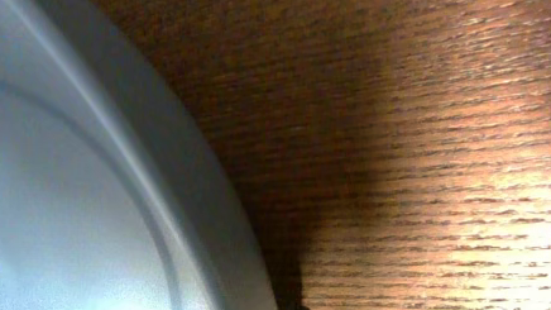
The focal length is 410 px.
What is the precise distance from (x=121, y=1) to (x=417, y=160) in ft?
0.231

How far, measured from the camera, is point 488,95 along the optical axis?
76mm

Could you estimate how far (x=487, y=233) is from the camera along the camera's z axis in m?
0.082

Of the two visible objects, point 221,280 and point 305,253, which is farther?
point 305,253

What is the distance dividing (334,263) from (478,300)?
1.22 inches

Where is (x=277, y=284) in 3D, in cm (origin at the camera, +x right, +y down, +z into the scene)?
(0.0, 3.1, 9.7)

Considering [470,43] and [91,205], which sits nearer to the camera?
[470,43]

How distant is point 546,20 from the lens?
0.071m

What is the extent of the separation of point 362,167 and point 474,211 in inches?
0.93

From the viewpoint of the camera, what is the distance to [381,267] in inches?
3.53

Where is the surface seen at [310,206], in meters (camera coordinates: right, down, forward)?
(0.008, 0.012, 0.090)

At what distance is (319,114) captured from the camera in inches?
3.34

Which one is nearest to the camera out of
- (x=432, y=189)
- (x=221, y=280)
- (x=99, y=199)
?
(x=221, y=280)

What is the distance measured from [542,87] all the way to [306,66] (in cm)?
4.2

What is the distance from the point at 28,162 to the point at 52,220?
0.060ft

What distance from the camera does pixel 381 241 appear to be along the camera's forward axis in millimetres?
88

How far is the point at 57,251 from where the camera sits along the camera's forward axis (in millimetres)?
121

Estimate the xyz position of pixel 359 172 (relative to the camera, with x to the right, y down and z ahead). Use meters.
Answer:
(0.017, 0.004, 0.086)

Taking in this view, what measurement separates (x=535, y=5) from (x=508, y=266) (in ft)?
0.160

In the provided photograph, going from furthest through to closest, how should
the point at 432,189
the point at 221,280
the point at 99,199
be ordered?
the point at 99,199
the point at 432,189
the point at 221,280

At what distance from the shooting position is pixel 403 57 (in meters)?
0.078

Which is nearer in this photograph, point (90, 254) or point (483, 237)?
point (483, 237)

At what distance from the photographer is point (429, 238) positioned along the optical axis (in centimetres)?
8.5
